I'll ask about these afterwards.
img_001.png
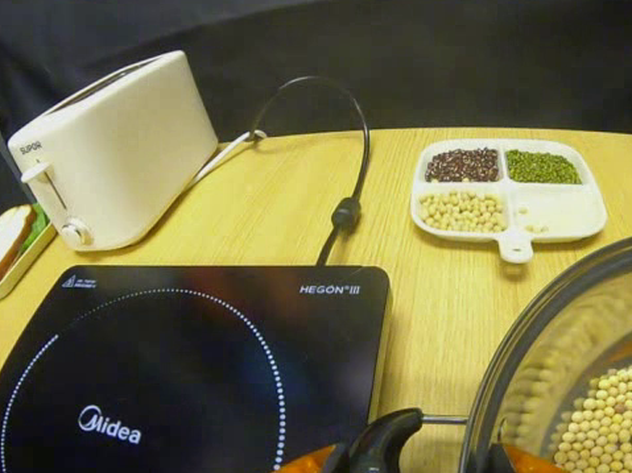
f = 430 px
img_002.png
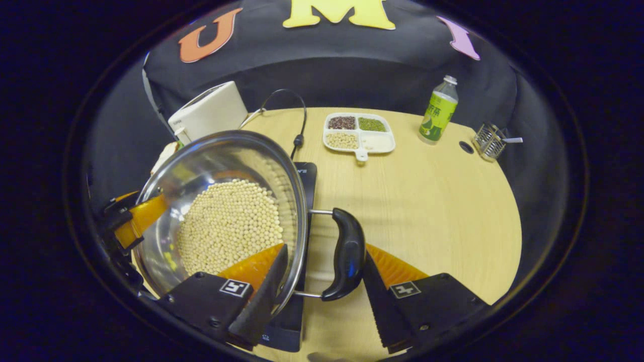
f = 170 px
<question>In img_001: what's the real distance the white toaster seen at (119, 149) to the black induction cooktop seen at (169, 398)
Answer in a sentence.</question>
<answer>The segment joining the white toaster seen at (119, 149) and the black induction cooktop seen at (169, 398) has a length of 265 mm.</answer>
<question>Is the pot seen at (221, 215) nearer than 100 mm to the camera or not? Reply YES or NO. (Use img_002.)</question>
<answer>NO</answer>
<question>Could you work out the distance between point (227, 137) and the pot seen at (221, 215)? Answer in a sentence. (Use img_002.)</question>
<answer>The Euclidean distance from point (227, 137) to the pot seen at (221, 215) measures 126 mm.</answer>
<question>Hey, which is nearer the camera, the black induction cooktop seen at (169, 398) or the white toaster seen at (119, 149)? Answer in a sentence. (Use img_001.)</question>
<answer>Of the white toaster seen at (119, 149) and the black induction cooktop seen at (169, 398), the one nearer the lens is the black induction cooktop.</answer>
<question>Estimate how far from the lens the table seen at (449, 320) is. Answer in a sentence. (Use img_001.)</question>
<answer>The camera is separated from the table seen at (449, 320) by 239 mm.</answer>
